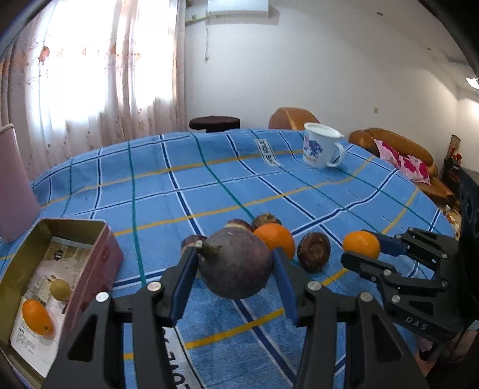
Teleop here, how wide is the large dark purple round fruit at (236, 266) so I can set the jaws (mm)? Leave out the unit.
45
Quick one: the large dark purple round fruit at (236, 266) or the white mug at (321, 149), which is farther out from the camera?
white mug
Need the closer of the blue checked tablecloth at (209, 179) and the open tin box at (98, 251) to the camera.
open tin box
